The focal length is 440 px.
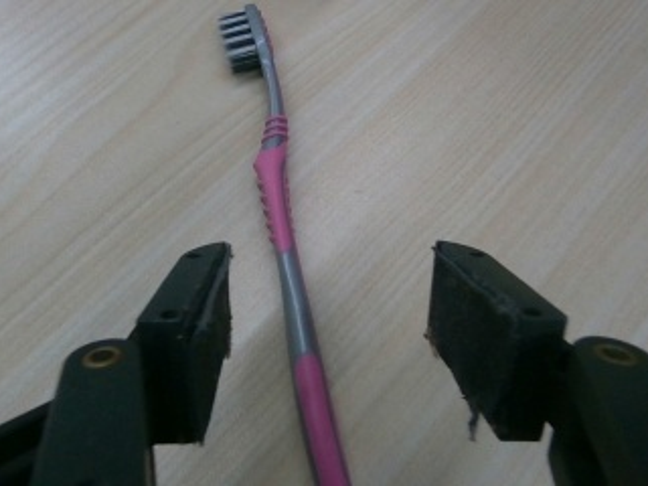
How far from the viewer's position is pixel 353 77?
168 mm

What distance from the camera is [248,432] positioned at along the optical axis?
0.394 ft

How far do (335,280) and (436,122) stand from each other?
7.1 cm

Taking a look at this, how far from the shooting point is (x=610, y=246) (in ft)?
0.480

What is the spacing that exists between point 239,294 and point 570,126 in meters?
0.132

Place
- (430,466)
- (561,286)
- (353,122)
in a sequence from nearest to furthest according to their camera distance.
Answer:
(430,466) < (561,286) < (353,122)

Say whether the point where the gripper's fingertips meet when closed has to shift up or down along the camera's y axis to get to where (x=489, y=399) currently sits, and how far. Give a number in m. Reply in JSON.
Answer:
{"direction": "down", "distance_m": 0.021}

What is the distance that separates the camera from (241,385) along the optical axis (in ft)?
0.409

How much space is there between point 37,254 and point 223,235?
61 millimetres

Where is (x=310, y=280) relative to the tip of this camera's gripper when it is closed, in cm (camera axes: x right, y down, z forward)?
(-0.8, 0.5, 2.5)

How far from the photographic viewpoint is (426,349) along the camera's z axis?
5.17 inches

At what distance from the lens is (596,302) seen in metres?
0.139

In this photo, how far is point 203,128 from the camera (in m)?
0.157

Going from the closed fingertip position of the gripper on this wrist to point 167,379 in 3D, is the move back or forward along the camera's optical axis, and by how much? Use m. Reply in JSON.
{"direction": "back", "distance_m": 0.044}

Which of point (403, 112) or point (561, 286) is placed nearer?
point (561, 286)

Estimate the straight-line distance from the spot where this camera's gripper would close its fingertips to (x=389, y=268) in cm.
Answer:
3.2

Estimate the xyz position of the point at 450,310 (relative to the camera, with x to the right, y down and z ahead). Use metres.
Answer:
(0.026, 0.014, 0.092)

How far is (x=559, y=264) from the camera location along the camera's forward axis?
14.3cm

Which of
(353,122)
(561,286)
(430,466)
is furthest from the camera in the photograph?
(353,122)

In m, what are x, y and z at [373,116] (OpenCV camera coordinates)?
(0.018, -0.046, 0.162)

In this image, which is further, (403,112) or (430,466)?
(403,112)

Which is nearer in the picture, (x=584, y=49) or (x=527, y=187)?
(x=527, y=187)

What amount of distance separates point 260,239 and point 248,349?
0.035 m

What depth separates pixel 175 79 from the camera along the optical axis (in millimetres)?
165

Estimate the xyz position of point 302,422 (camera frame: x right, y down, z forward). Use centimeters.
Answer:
(-0.6, 5.0, 12.1)

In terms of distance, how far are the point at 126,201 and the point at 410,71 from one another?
11.6 centimetres

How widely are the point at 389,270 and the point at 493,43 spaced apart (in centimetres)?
10.6
